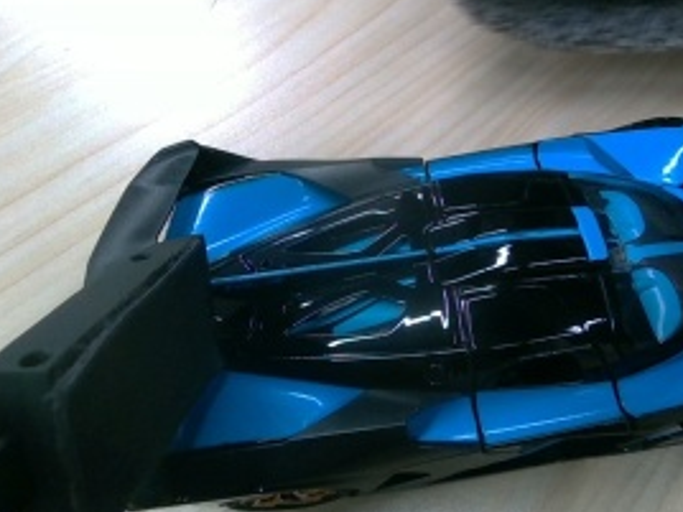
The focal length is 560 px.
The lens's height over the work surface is 12.0 cm.
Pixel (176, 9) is 0.0 cm above the work surface.
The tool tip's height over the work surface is 2.1 cm.
